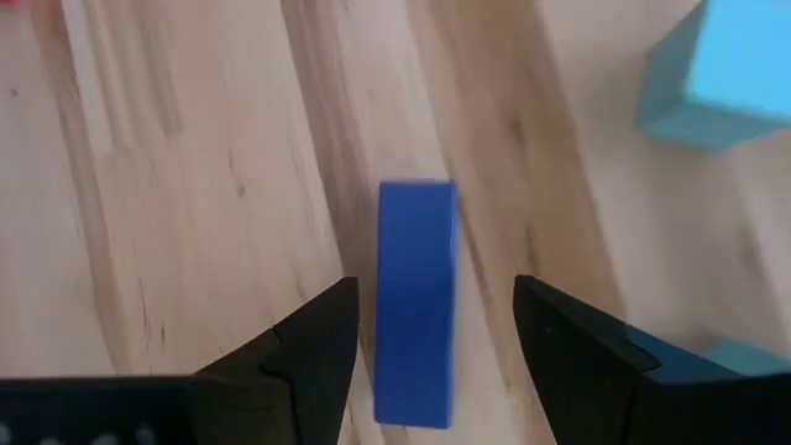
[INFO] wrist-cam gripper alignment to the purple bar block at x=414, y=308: 0.3 inches to the left, then 0.5 inches down
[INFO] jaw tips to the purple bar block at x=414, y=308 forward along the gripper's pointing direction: 0.4 inches
